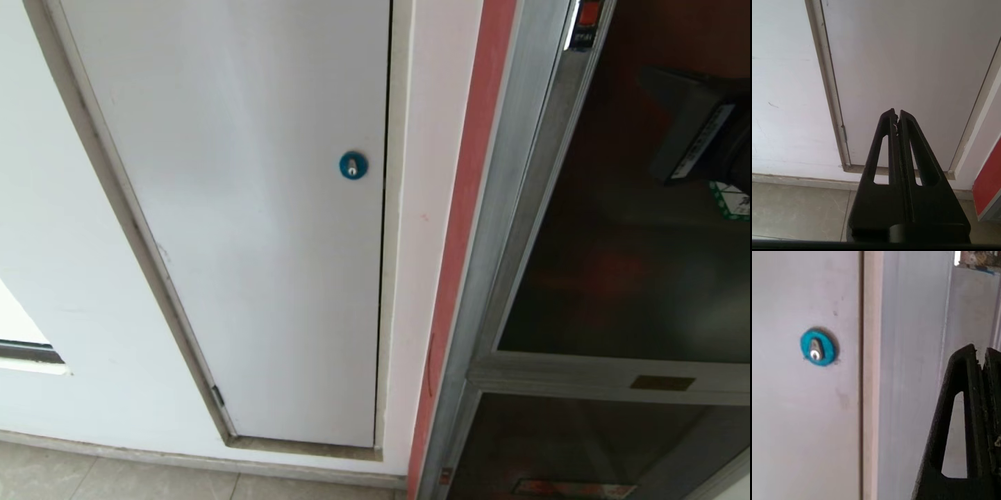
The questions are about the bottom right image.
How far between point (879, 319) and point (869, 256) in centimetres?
6.9

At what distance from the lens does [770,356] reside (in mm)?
572

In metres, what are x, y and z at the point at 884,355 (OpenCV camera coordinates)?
(0.012, -0.024, 0.464)

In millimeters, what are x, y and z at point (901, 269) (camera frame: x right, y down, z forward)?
(27, -109, 407)

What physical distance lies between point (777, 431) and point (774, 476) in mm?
92

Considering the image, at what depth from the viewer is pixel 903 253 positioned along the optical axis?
39.9 cm

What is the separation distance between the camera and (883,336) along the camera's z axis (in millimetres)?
455

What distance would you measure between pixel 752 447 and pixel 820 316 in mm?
277

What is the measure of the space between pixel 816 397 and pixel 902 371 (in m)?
0.160

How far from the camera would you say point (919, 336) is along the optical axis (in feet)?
1.396

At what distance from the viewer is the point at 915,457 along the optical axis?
1.625ft

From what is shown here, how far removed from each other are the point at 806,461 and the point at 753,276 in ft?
0.916

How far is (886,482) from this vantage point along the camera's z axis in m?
0.540

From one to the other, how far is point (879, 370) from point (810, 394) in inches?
5.17

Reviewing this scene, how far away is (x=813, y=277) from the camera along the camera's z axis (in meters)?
0.487

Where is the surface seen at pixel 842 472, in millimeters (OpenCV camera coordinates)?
(-48, 144, 612)

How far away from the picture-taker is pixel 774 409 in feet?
2.017

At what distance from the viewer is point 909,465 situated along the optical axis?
0.507 metres
